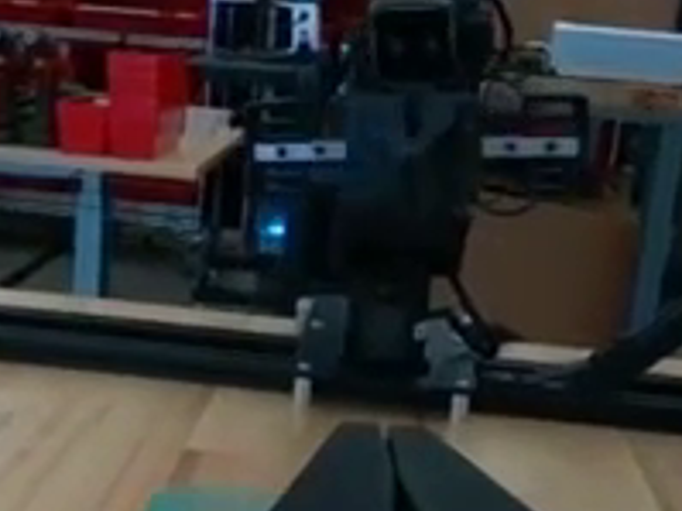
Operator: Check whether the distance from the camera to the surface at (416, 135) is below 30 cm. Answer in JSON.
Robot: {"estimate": false}
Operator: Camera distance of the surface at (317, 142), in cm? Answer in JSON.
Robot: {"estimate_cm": 60.9}
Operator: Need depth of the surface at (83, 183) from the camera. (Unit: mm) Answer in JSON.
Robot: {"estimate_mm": 2408}
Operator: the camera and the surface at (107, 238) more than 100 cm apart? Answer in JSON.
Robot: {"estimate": true}
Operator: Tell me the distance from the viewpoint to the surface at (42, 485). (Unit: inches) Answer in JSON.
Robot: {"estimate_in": 23.4}
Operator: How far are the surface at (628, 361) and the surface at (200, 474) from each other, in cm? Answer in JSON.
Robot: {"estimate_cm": 32.8}
